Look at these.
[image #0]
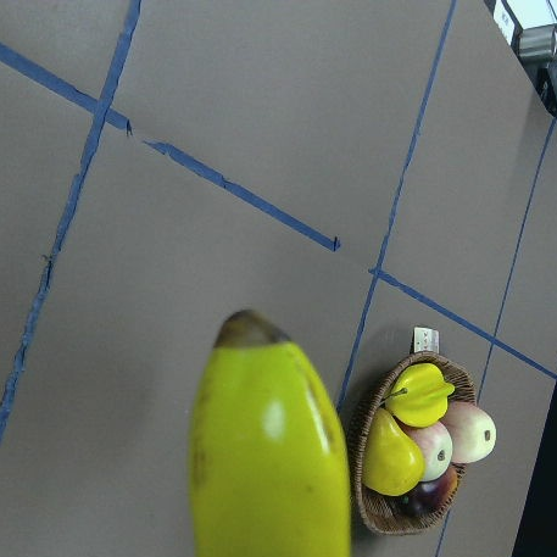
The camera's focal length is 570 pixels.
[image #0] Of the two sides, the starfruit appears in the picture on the right.
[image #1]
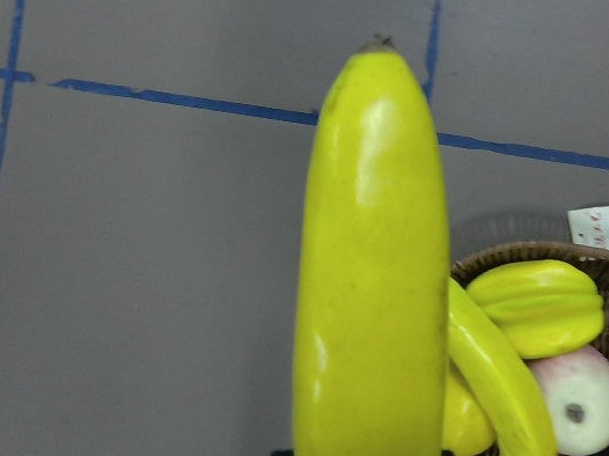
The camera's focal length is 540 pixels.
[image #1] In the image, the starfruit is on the right.
